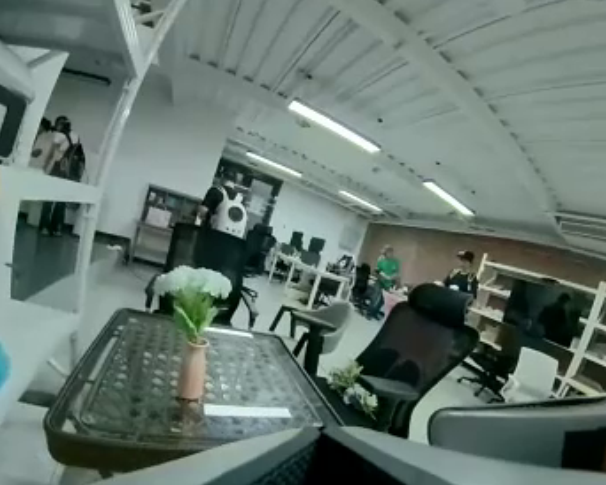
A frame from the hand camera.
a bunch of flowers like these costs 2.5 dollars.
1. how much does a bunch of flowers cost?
a bunch of flowers costs 2.5 dollars.
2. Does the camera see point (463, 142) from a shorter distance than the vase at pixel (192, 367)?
Nope.
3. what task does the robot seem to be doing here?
not clear, maybe something at the table
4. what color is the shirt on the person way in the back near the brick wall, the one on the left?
green
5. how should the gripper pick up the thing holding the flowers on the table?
grip it gently around the middle and keep it upright so the flowers don't tip out.
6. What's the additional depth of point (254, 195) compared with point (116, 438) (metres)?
4.84 m.
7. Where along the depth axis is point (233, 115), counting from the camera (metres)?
4.47 m.
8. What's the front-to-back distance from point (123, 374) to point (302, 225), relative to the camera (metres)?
4.50 m.
